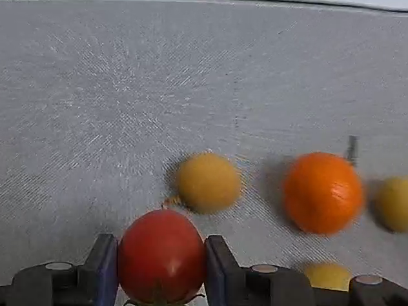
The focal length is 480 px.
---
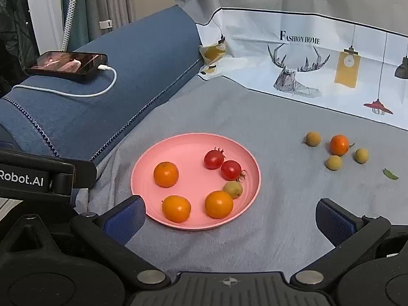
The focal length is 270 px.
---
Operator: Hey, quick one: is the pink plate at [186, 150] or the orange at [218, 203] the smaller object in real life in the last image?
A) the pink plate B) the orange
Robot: B
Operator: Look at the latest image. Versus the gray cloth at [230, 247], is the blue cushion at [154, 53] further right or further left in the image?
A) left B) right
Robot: A
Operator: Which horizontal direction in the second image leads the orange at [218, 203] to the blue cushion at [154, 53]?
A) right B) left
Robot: B
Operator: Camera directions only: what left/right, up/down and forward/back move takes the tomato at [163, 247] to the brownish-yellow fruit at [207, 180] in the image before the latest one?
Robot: Right 20 mm; up 10 mm; forward 87 mm.
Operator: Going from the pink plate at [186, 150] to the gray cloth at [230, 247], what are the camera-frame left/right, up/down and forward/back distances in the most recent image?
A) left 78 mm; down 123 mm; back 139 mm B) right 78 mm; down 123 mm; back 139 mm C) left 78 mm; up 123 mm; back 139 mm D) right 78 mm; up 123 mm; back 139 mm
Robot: B
